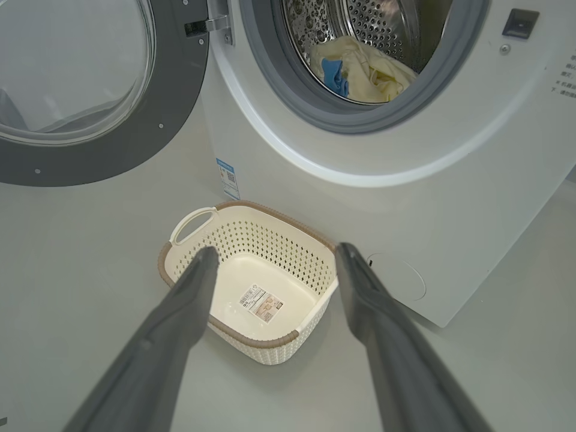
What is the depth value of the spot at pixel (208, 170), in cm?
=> Around 92.3cm.
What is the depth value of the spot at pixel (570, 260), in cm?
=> Around 65.1cm.
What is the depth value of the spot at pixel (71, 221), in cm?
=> Around 77.8cm.
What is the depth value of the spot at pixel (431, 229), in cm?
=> Around 41.5cm.
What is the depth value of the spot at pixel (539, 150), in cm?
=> Around 28.1cm.
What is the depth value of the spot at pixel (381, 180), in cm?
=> Around 43.4cm.
